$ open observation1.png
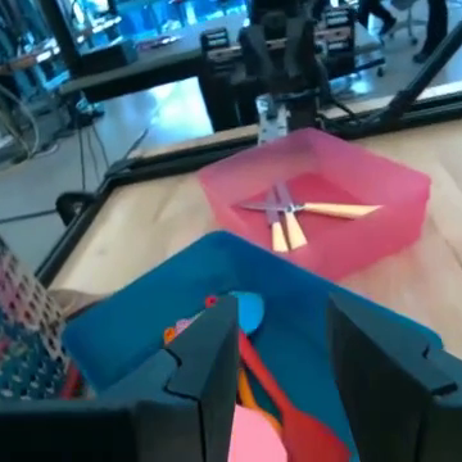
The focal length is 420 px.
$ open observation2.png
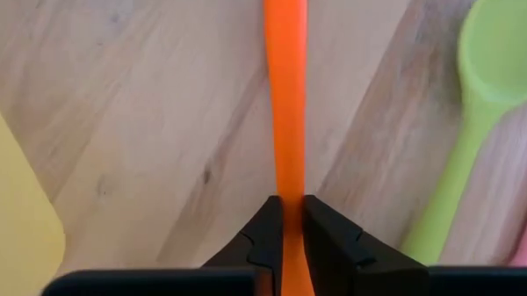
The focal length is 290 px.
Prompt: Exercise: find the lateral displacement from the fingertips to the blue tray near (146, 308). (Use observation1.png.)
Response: 3.9 inches left

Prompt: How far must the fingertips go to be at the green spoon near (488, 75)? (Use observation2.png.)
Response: 3.9 inches

